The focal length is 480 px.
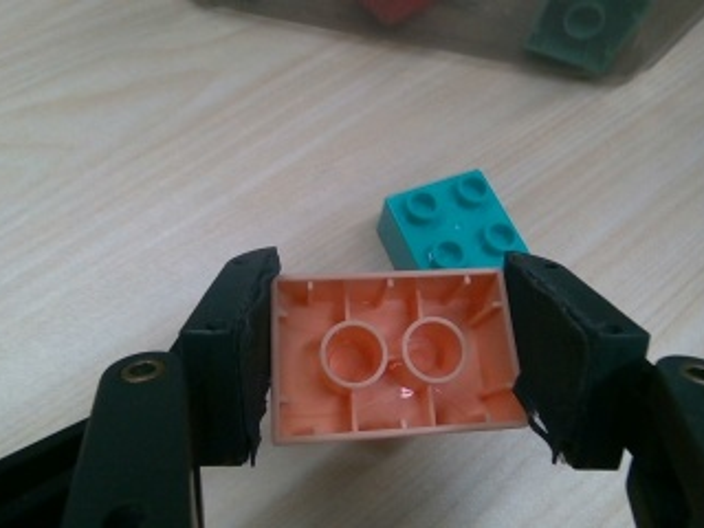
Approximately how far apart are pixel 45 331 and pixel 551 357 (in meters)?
0.130

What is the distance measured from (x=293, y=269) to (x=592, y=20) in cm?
13.4

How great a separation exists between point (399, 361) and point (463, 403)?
0.015 metres

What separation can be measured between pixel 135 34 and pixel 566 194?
6.68 inches

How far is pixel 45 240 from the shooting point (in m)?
0.143

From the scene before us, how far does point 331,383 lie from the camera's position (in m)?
0.082

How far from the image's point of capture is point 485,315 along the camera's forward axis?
9.2 cm

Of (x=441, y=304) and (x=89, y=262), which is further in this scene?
(x=89, y=262)

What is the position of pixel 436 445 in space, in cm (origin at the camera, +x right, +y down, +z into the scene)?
(2.3, 4.9, 12.8)

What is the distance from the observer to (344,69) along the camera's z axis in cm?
18.1

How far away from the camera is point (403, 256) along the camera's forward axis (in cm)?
13.7

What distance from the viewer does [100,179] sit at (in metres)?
0.153

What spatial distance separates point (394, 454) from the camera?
12.6 centimetres

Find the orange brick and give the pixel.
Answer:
(390, 355)

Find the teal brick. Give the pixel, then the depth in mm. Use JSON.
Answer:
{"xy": [454, 216], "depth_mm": 135}

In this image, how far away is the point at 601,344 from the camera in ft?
0.222

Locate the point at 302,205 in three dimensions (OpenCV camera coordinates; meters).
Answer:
(-0.016, -0.019, 0.155)

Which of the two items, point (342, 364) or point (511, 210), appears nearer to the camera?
point (342, 364)

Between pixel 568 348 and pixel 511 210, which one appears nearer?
pixel 568 348
